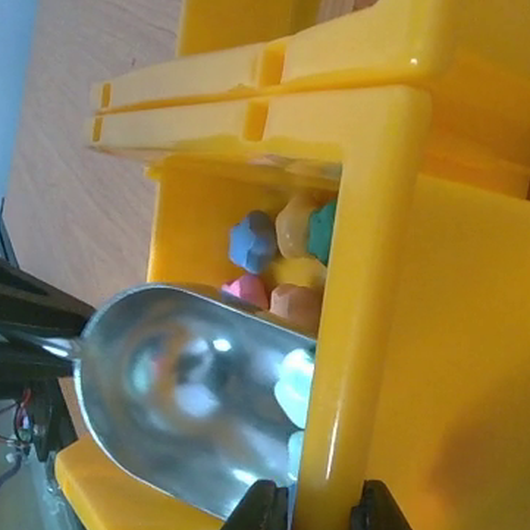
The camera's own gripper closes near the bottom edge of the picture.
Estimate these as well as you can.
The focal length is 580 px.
the small shiny metal scoop sideways distance from gripper: 4.0 cm to the left
the yellow bin at pixel (460, 288) sideways distance from gripper: 2.4 cm to the right
